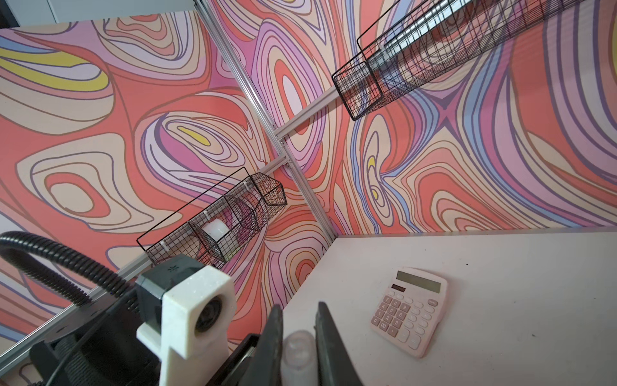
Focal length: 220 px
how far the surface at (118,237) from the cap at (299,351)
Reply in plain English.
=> Roughly 648 millimeters in a straight line.
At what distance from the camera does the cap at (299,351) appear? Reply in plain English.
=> It's about 67 millimeters away.
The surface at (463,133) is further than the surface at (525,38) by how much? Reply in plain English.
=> Something like 116 millimeters.
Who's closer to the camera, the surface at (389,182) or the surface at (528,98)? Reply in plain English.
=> Looks like the surface at (528,98).
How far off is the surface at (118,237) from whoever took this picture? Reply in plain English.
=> The depth is 537 millimeters.
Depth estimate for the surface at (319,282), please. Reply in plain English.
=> I'd estimate 703 millimeters.
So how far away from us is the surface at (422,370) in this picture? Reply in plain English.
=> The depth is 354 millimeters.
